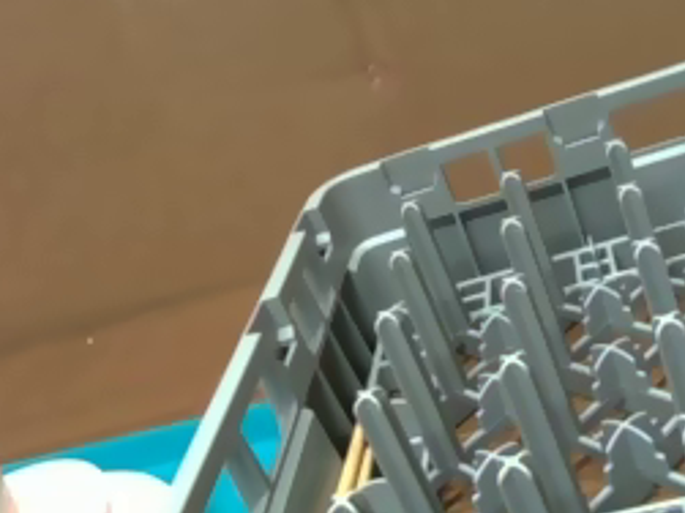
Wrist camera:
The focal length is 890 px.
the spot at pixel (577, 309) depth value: 44.3 cm.
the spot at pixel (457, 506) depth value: 36.5 cm.
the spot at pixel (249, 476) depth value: 32.7 cm.
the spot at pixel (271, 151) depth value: 63.7 cm.
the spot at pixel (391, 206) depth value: 49.6 cm.
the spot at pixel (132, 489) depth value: 43.5 cm.
